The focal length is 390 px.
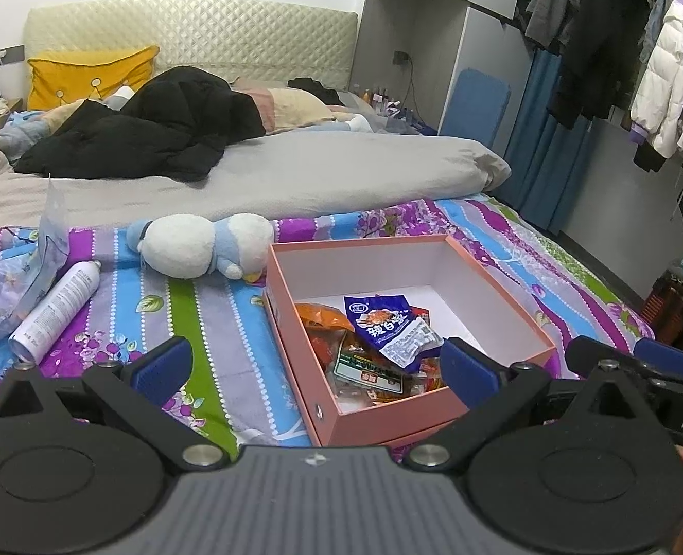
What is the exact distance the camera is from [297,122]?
4.252ft

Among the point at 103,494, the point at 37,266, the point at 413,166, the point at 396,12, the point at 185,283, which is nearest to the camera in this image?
the point at 103,494

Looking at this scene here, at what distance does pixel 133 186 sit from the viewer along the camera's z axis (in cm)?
75.6

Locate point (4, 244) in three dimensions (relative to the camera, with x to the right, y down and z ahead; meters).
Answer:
(-0.631, -0.050, 0.517)

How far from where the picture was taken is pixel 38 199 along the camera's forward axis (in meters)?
0.62

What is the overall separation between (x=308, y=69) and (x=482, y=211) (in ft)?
4.61

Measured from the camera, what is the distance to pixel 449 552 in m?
0.04

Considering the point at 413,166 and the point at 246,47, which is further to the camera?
the point at 246,47

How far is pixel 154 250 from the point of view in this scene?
57.1cm

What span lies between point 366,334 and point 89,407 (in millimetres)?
494

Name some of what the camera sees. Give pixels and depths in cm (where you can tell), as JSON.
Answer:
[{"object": "grey duvet", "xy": [267, 179], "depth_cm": 88.8}, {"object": "white spray can", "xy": [57, 309], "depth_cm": 46.0}, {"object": "clear plastic bag", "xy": [10, 282]}, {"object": "blue packet", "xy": [390, 329], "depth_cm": 56.5}, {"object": "pink cardboard box", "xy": [498, 282]}]

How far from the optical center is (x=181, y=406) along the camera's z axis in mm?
450

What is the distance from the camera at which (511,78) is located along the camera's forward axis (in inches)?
82.94

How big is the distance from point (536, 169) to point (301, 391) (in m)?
2.50

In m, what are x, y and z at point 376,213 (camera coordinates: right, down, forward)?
(0.079, -0.143, 0.853)

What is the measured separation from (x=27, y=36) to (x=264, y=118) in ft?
4.61

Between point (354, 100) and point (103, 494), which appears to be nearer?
point (103, 494)

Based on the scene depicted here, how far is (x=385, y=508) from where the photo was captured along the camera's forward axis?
5.0 centimetres
